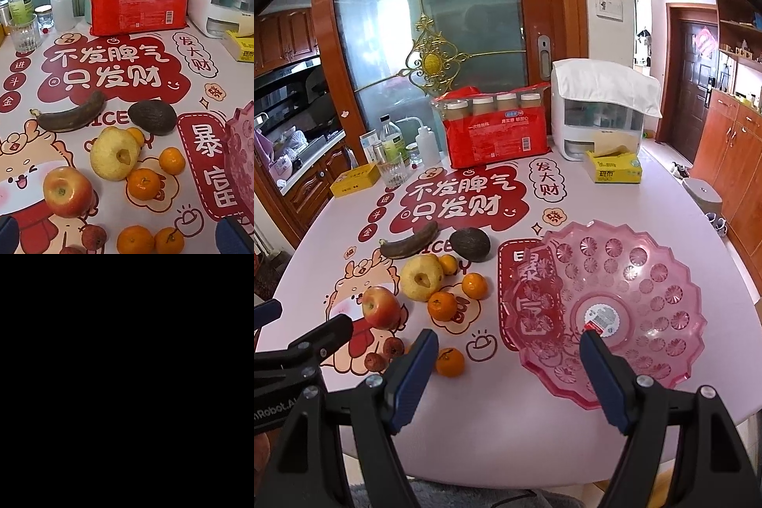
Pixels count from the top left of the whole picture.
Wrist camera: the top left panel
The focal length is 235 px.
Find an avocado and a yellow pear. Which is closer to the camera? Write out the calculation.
Avocado: pixel (153, 118), depth ≈ 36.3 cm
Yellow pear: pixel (114, 153), depth ≈ 30.4 cm
Compare the depths: 30.4 < 36.3
Answer: yellow pear
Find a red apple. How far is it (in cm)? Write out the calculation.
Location: (67, 191)
Edges: (53, 170), (82, 214)
Span in the image = √((82 − 53)² + (214 − 170)²) = 53 px
Actual span ≈ 6.6 cm
Distance = focal length × actual span / span in the image = 235 × 6.6 / 53 = 29.3 cm
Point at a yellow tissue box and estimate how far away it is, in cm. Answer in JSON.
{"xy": [250, 51], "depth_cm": 50.1}
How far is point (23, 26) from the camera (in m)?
0.519
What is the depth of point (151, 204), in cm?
32.4
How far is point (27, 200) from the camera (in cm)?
32.5
